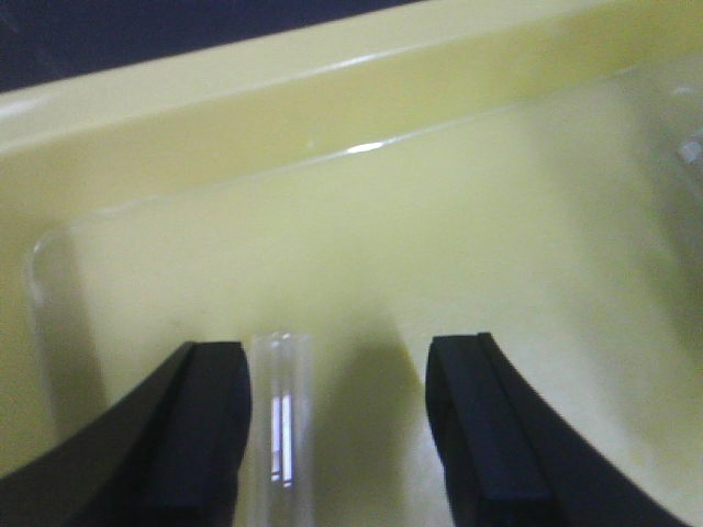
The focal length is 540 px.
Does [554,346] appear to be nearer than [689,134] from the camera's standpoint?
Yes

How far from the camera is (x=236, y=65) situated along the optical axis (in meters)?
0.140

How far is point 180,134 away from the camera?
0.141 metres

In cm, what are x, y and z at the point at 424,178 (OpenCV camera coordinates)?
(2.7, -2.0, 17.1)

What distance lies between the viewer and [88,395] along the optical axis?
13.9 centimetres

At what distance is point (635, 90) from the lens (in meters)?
0.188

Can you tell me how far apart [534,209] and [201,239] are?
103 mm

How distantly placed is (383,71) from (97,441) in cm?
11.4

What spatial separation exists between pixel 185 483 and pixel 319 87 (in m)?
0.104

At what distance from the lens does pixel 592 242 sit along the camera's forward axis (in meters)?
0.169

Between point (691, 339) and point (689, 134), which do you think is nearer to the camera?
point (691, 339)

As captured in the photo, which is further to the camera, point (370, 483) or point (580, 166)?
point (580, 166)

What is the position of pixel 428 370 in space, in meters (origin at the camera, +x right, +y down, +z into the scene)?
(0.019, 0.027, 0.113)

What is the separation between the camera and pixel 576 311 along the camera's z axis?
0.162m

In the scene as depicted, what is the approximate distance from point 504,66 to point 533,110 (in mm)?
25

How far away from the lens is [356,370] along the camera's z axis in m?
0.149

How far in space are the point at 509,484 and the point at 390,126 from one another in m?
0.119

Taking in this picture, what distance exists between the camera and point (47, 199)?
0.462 feet

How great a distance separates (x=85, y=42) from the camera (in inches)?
6.74

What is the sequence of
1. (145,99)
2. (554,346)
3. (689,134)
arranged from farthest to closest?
(689,134), (554,346), (145,99)

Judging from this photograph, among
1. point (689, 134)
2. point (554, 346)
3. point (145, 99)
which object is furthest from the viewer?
point (689, 134)

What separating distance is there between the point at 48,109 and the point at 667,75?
0.642 feet

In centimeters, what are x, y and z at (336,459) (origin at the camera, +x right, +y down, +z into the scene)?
(-0.1, 5.7, 14.2)
